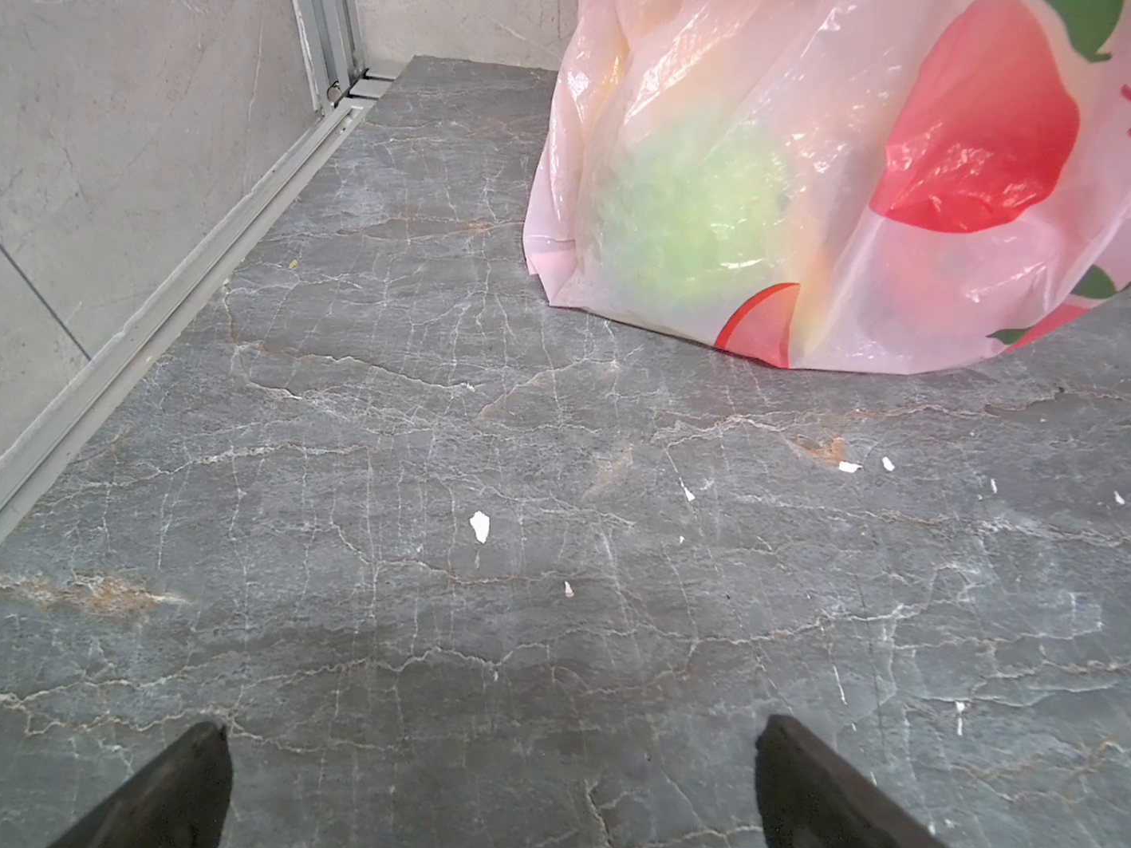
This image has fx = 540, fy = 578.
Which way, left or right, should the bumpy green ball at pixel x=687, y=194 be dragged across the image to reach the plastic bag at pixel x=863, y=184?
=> right
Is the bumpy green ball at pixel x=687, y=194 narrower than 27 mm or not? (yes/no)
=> no
